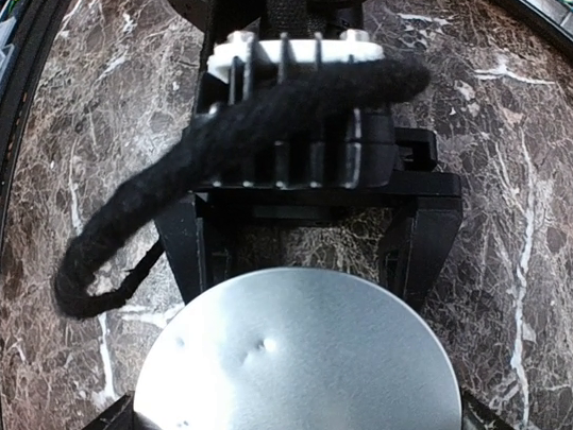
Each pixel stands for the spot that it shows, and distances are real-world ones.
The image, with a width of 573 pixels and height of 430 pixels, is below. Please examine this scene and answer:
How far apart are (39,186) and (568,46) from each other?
39.5cm

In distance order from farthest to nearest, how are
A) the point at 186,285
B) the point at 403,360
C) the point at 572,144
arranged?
the point at 572,144 → the point at 186,285 → the point at 403,360

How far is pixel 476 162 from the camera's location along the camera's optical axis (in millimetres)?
196

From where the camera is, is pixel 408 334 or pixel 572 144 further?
pixel 572 144

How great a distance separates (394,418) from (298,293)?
4.0 cm

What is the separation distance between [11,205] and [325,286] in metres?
0.251

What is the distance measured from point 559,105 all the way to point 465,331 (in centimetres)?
17.9

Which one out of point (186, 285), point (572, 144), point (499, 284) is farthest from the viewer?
point (572, 144)

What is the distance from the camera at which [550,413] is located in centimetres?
14.8

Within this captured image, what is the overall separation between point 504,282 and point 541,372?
0.058 meters

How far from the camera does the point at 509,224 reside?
18.3cm

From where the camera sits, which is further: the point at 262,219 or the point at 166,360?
the point at 262,219

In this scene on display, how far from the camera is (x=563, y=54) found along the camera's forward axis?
215 mm

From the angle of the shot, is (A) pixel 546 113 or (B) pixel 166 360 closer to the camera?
(B) pixel 166 360

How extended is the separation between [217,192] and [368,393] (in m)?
0.096

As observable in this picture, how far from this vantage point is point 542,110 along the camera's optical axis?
0.203 m

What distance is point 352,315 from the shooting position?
8.6cm

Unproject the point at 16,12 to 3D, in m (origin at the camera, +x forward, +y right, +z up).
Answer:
(0.298, -0.313, 0.239)

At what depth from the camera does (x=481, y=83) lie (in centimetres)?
21.3

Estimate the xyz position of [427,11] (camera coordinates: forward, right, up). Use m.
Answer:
(0.235, 0.107, 0.158)

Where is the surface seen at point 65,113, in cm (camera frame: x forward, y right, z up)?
(23.6, -16.8, 7.9)

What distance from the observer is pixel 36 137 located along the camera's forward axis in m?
0.233

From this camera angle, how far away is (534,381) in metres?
0.155
